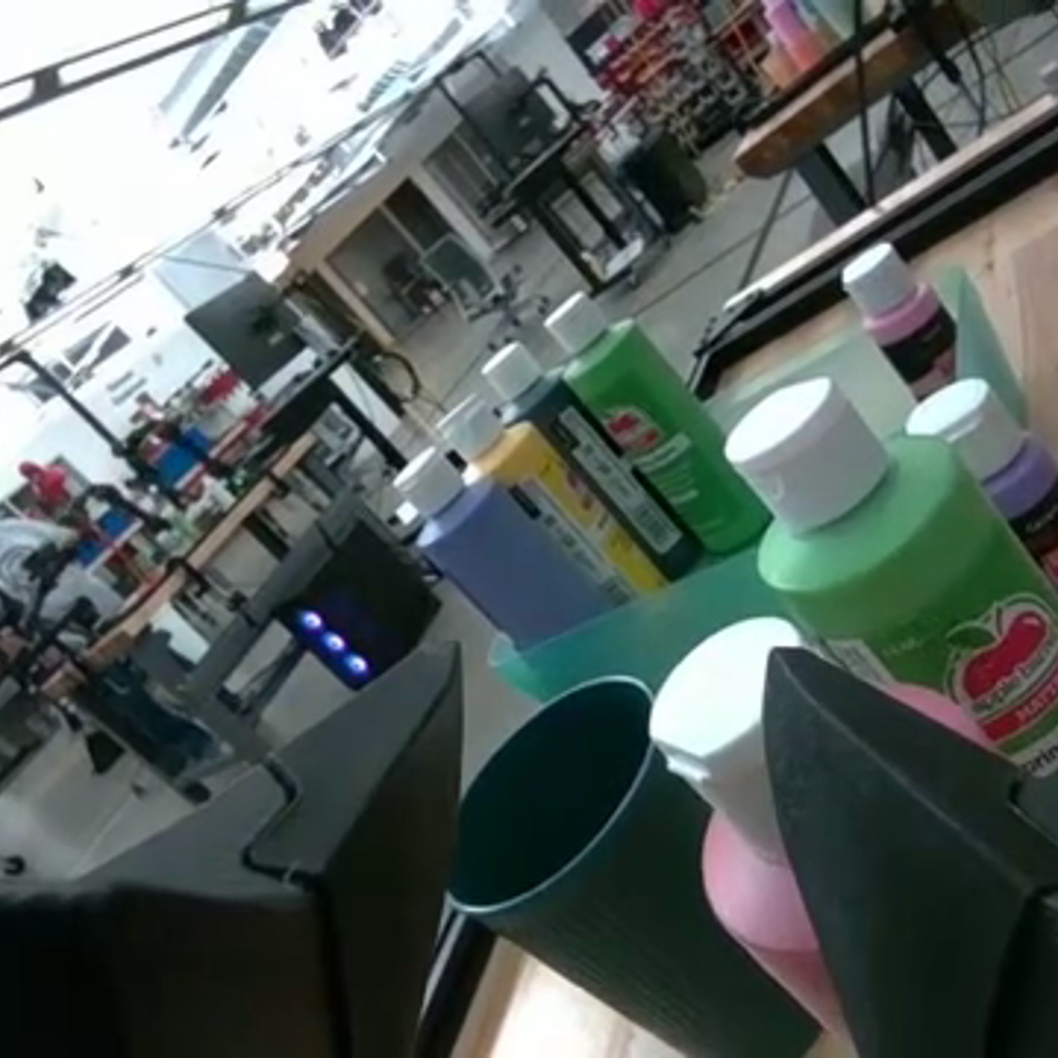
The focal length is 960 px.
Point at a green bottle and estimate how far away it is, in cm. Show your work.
Position in the image: (618, 377)
Endpoints: (624, 449), (690, 395)
Size in the image = sqrt((690 - 624)^2 + (449 - 395)^2) = 85 px
True size: about 4.6 cm
Distance = focal length * true size / size in the image = 960 * 4.6 / 85 = 52.0 cm
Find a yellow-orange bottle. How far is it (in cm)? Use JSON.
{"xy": [509, 454], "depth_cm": 47.9}
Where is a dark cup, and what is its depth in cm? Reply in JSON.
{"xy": [574, 803], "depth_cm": 30.7}
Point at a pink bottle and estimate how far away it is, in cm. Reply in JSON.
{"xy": [703, 721], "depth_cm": 13.1}
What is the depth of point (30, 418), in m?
3.611
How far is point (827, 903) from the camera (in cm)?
8.9
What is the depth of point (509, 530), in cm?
44.2
